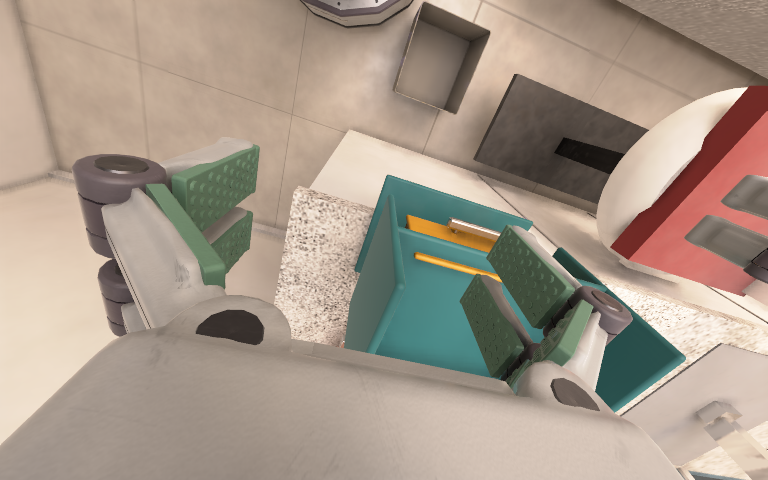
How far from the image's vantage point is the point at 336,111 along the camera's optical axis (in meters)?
1.17

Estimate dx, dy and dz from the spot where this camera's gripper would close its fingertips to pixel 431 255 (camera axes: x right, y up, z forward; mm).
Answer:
(52, -18, 143)

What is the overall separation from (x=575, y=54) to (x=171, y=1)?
5.066ft

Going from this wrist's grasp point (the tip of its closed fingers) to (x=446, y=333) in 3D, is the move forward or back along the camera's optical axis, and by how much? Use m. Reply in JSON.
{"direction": "forward", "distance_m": 0.199}

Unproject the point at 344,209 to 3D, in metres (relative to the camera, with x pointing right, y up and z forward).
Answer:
(-0.065, 0.050, 0.444)

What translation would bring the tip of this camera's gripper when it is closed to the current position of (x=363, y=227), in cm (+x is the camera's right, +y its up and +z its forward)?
(-3.1, 1.9, 33.2)

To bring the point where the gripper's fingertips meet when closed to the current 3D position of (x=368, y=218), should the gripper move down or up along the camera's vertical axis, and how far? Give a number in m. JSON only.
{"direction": "up", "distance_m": 0.034}

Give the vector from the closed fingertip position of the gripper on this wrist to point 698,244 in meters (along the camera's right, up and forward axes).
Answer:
(0.225, -0.005, 0.061)

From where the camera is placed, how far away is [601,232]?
2.108ft

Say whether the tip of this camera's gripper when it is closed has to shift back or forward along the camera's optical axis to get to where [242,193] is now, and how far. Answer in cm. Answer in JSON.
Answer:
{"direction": "back", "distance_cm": 2.5}

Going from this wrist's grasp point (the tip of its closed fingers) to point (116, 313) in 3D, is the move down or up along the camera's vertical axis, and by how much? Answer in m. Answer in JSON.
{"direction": "down", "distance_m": 0.022}

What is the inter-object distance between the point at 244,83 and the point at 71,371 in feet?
3.55

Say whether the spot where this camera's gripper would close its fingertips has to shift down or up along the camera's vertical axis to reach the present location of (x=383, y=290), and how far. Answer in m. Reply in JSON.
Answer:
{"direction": "down", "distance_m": 0.042}

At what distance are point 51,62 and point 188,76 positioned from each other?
52.0cm

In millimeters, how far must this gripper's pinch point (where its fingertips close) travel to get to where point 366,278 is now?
197

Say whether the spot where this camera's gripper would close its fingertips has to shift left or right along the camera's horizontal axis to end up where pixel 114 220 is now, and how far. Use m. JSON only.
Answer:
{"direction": "left", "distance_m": 0.051}

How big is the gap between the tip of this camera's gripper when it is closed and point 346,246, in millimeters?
356

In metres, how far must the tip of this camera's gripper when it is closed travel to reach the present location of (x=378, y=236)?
0.19

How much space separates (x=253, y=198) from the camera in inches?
53.38

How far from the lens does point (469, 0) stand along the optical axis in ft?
3.25
